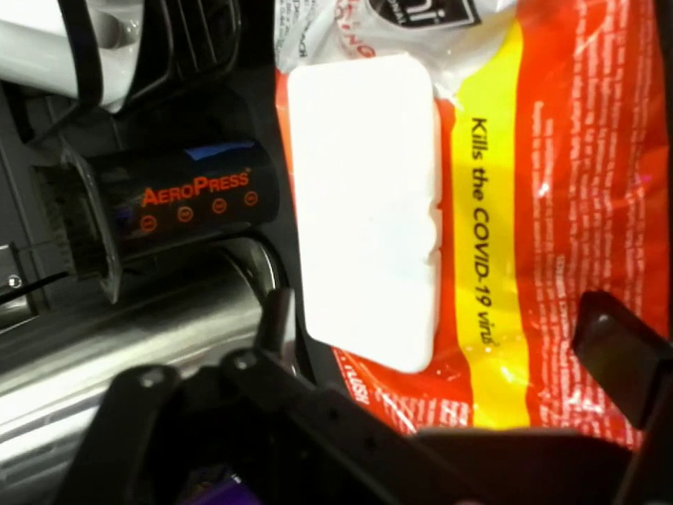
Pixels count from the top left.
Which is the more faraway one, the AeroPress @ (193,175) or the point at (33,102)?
The point at (33,102)
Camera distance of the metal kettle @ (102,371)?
33.9 centimeters
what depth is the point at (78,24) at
19.8 centimeters
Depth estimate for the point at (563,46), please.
13.6 centimeters
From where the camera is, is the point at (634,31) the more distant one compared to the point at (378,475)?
Yes
